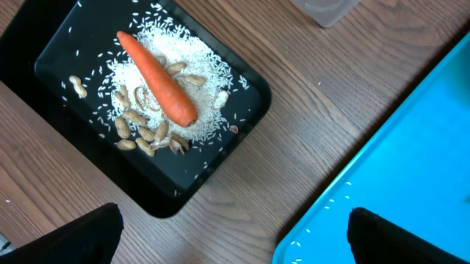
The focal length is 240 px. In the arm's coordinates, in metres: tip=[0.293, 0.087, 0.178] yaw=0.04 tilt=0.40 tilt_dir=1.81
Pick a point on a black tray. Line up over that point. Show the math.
Black tray: at (62, 47)
Where the gripper would land: (248, 152)
Gap right in the picture ≈ -0.224 m
Gap up in the picture ≈ 0.124 m
Picture right, in the arm's axes = (cos(yaw), sin(yaw)) = (cos(0.04), sin(0.04)) = (0.999, 0.040)
Picture up, in the arm's axes = (-sin(yaw), cos(yaw)) = (-0.040, 0.999)
Move = gap right * picture right + gap up * picture up = -0.224 * (0.999, 0.040) + 0.124 * (-0.040, 0.999) = (-0.229, 0.115) m
Target = tip + move = (0.293, 0.087) + (-0.229, 0.115) = (0.064, 0.202) m
Distance to move = sqrt((-0.229)^2 + 0.115^2) = 0.256 m
Lined up to begin with (within 0.02 m)? 0.256 >= 0.02, so no
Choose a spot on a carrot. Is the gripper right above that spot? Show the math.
Carrot: at (158, 79)
Where the gripper would land: (248, 152)
Gap right in the picture ≈ -0.091 m
Gap up in the picture ≈ 0.079 m
Picture right, in the arm's axes = (cos(yaw), sin(yaw)) = (cos(0.04), sin(0.04)) = (0.999, 0.040)
Picture up, in the arm's axes = (-sin(yaw), cos(yaw)) = (-0.040, 0.999)
Move = gap right * picture right + gap up * picture up = -0.091 * (0.999, 0.040) + 0.079 * (-0.040, 0.999) = (-0.094, 0.075) m
Target = tip + move = (0.293, 0.087) + (-0.094, 0.075) = (0.199, 0.162) m
Distance to move = sqrt((-0.094)^2 + 0.075^2) = 0.120 m
Lined up (within 0.02 m)? 0.120 >= 0.02, so no
